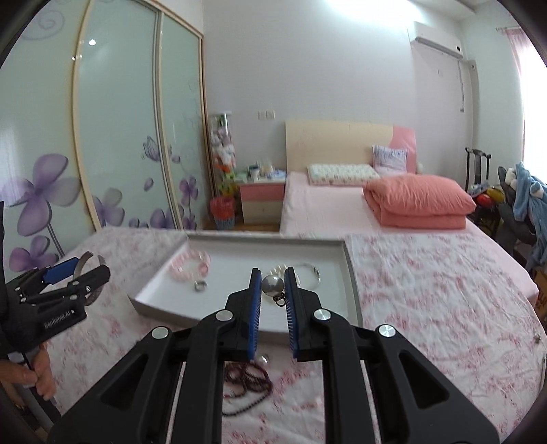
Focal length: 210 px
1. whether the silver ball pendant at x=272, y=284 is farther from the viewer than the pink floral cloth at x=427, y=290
no
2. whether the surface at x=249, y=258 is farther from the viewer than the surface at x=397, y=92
no
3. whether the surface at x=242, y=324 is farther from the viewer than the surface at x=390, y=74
no
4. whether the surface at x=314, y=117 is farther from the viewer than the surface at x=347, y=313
yes
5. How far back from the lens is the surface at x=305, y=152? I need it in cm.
211.2 cm
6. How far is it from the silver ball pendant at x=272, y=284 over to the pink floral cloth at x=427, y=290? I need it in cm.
30.7 cm
